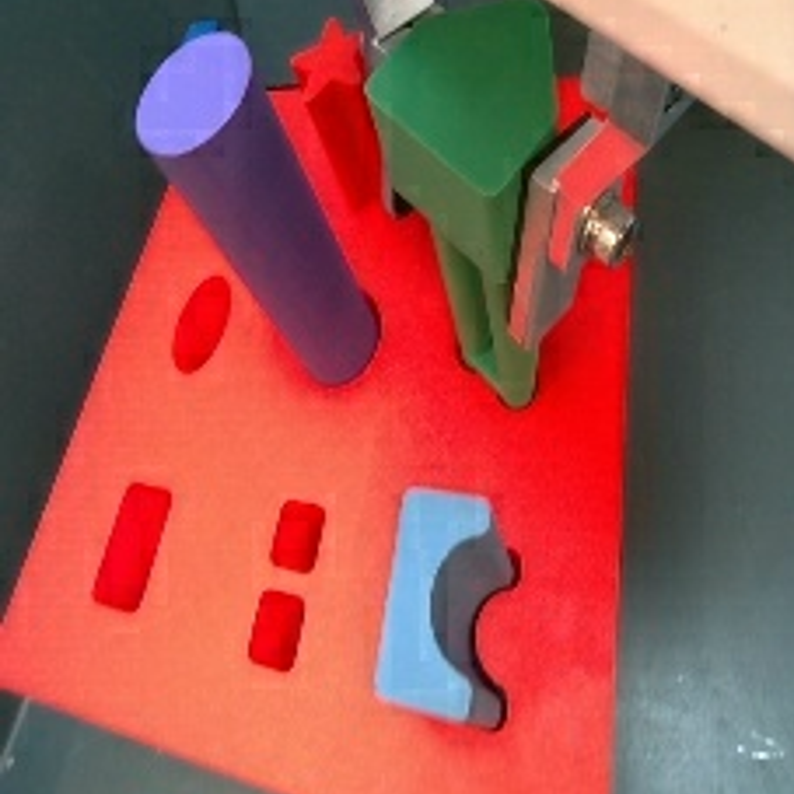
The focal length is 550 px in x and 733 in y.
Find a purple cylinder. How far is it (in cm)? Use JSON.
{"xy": [204, 117], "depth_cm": 14.0}
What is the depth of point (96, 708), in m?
0.194
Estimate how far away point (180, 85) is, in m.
0.147
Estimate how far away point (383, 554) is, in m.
0.191
